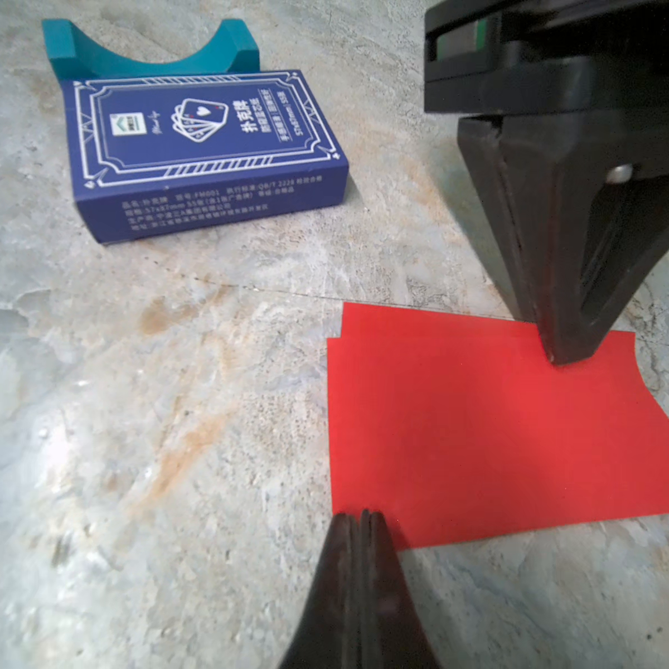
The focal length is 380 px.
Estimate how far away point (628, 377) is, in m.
0.138
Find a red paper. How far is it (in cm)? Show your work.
Pixel: (484, 442)
Edges: (517, 322), (523, 530)
Apparent size = √((523 - 517)² + (530 - 322)²) = 208 px
Actual size ≈ 6.5 cm
Depth = focal length × actual size / apparent size = 380 × 6.5 / 208 = 11.9 cm
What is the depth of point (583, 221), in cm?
9.2
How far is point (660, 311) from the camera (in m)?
0.159
